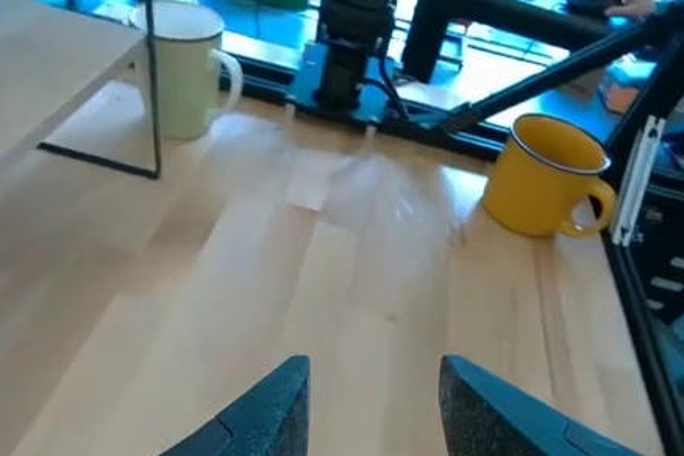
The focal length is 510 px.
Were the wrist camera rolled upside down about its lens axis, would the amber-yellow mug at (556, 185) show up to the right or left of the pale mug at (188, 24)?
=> left
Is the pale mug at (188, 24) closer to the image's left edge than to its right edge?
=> yes
